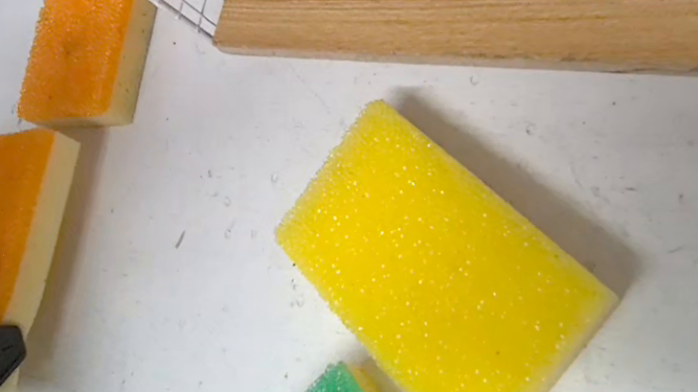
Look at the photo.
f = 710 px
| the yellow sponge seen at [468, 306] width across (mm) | 68 |
